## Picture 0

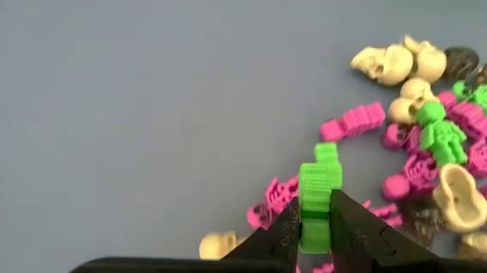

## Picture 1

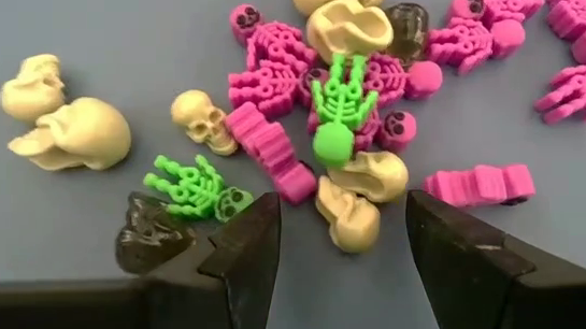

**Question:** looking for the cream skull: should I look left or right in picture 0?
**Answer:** right

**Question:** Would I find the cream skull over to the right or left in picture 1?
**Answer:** left

